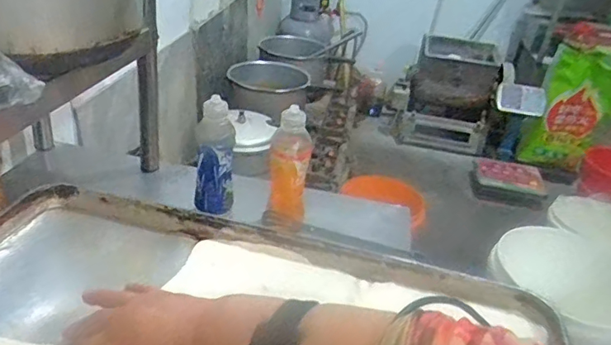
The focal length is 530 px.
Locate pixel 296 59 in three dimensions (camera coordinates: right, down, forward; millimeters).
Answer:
(-40, -507, 2372)

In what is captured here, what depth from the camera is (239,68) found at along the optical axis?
2.200 meters

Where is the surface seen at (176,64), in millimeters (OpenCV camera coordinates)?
(-441, -369, 1779)

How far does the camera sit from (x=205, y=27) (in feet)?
6.911

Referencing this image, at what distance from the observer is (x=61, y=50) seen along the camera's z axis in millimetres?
670

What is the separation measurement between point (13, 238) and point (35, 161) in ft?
2.011

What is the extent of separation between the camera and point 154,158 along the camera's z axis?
104.9 centimetres

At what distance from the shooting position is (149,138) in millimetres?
1039

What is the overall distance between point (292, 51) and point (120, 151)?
46.89 inches

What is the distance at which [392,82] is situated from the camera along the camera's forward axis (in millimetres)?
2918

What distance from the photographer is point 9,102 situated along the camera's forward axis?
1.907ft

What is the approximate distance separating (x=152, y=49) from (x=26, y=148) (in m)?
0.373

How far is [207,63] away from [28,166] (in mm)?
1172

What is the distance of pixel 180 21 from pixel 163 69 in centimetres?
32.9

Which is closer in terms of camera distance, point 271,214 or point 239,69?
point 271,214

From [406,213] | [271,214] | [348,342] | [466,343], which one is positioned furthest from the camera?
[406,213]

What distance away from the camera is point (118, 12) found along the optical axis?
71.6 centimetres

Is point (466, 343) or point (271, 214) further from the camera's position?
point (271, 214)

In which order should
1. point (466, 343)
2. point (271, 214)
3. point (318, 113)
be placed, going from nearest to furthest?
point (466, 343) → point (271, 214) → point (318, 113)

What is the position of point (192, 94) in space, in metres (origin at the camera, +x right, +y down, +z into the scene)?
(-0.428, -0.294, 1.980)

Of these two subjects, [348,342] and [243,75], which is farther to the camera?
[243,75]

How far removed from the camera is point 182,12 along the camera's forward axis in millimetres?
1965

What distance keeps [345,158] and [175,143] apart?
35.47 inches
